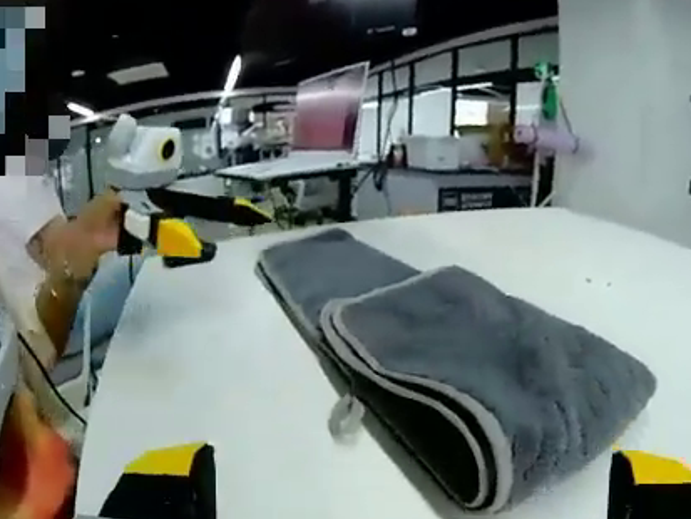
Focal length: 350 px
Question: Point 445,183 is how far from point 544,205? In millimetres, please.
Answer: 971 mm.

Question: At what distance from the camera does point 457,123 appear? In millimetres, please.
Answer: 4340 mm.

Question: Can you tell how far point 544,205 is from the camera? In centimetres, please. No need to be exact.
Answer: 252 cm.

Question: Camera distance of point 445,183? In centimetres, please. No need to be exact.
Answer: 225 cm.

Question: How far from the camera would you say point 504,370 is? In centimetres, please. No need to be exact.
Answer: 19 cm.

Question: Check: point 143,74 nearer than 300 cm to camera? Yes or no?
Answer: No.

